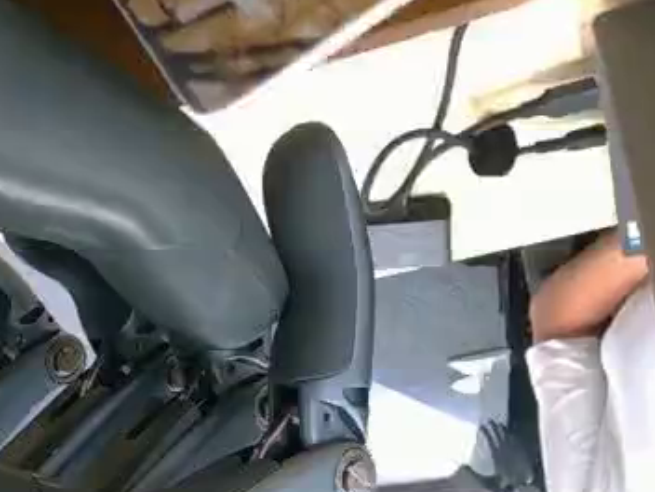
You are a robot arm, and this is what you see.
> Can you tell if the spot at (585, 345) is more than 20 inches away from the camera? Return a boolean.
True
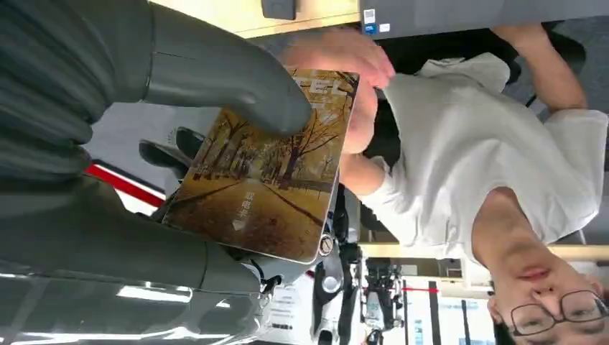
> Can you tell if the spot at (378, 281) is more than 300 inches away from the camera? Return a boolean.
False
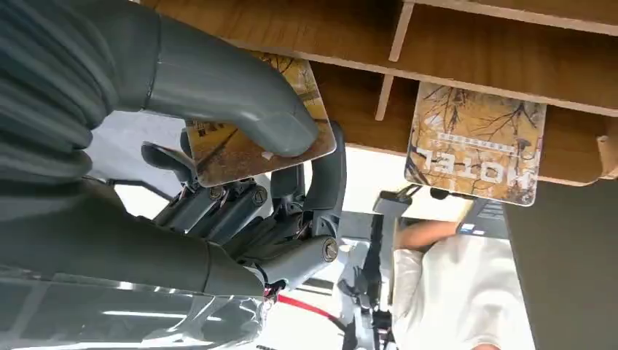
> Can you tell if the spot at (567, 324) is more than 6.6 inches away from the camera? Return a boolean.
True
